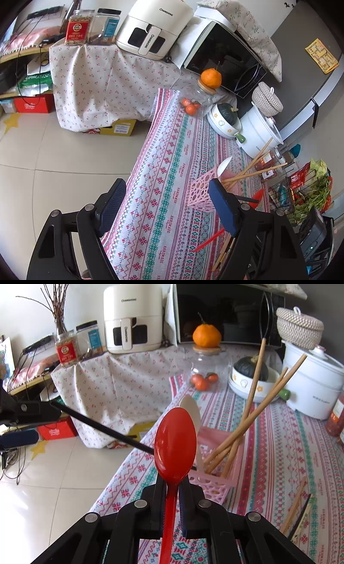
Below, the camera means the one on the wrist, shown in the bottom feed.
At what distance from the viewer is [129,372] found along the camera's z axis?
58.9 centimetres

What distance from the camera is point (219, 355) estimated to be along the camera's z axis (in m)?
0.425

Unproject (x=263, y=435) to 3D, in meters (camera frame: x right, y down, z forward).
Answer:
(0.205, 0.015, 0.319)

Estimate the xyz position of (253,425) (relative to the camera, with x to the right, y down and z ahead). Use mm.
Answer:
(191, -8, 346)

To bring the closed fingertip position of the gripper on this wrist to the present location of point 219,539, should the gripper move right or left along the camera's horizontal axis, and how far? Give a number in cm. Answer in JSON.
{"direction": "right", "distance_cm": 1.8}

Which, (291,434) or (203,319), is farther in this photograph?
(203,319)

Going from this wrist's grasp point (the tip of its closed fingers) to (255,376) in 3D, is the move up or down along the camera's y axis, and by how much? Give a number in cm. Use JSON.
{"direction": "up", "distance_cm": 9.5}

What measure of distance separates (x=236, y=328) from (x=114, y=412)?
59.6 cm

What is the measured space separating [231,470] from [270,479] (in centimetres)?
13.4

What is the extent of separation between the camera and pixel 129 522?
2.48 inches

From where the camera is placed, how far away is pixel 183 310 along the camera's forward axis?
41.8 centimetres

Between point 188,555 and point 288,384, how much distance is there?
482mm

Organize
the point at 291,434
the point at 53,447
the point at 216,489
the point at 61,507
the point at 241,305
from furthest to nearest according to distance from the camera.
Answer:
the point at 53,447 → the point at 61,507 → the point at 241,305 → the point at 291,434 → the point at 216,489

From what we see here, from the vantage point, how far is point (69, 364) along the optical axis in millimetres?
518

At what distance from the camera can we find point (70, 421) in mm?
771

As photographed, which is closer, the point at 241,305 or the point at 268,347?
the point at 241,305

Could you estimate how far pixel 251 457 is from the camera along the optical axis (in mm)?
282

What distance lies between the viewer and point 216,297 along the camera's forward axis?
15.37 inches

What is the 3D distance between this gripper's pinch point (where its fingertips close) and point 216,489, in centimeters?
6.3

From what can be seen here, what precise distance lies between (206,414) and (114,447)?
20.79 inches

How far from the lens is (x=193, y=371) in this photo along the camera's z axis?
455 millimetres

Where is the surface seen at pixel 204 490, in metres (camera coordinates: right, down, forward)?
(0.037, 0.070, 0.170)

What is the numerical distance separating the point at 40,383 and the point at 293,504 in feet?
3.613

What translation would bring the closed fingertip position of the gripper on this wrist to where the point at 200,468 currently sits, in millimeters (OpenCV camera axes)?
(34, 12, 63)

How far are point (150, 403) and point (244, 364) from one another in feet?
1.409

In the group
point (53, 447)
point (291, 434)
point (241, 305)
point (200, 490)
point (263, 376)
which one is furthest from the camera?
point (53, 447)

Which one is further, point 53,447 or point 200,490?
point 53,447
